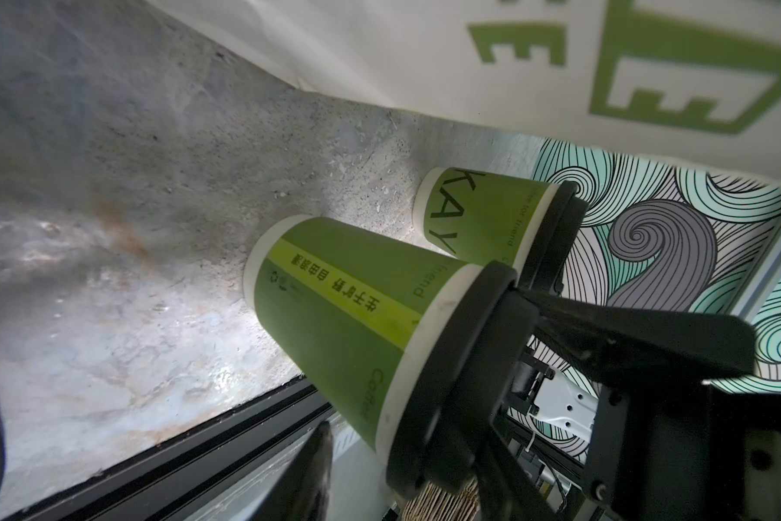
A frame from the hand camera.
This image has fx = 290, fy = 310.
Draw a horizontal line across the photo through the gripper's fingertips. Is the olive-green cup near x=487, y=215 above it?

Yes.

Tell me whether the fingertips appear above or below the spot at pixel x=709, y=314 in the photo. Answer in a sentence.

In the photo, the fingertips are below the spot at pixel x=709, y=314.

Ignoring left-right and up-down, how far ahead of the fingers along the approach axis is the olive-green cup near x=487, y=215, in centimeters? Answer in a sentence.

Depth-wise, along the approach, the olive-green cup near x=487, y=215 lies in front of the fingers by 15.2 centimeters.

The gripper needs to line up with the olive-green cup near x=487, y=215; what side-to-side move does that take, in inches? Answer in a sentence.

The lateral shift required before the jaws line up with the olive-green cup near x=487, y=215 is 2.6 inches to the right.

